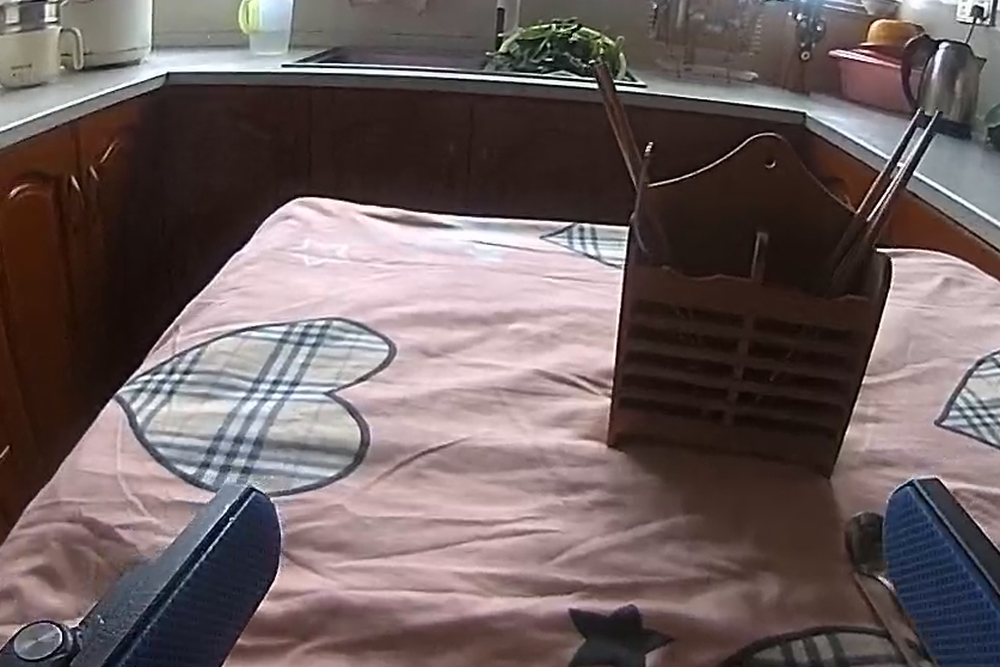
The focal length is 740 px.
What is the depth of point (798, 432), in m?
0.414
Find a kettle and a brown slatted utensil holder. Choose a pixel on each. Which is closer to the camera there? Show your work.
Kettle: pixel (951, 63), depth ≈ 151.3 cm
Brown slatted utensil holder: pixel (731, 360), depth ≈ 40.4 cm
Comparison: 40.4 < 151.3
Closer to the camera: brown slatted utensil holder
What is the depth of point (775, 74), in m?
1.882
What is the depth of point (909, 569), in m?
0.096
